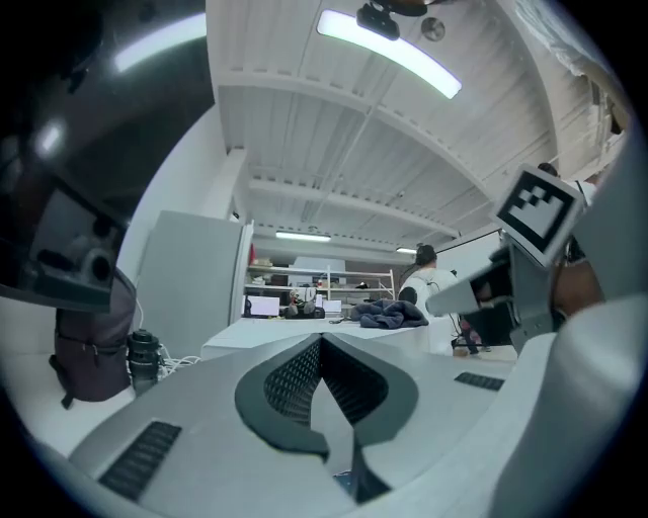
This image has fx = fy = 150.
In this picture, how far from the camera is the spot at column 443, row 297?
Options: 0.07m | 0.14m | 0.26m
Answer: 0.14m
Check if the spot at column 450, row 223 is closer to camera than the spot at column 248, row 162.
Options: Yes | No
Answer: No
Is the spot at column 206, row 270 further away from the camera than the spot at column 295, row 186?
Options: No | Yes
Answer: No
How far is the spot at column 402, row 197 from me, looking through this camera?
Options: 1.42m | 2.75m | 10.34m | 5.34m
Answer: 2.75m
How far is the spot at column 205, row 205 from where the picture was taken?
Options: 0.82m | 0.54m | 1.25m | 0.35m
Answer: 1.25m
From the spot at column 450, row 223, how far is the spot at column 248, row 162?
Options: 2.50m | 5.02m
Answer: 5.02m
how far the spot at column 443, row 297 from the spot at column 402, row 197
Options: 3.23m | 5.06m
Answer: 3.23m
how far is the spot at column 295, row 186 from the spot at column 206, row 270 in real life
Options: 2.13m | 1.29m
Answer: 2.13m
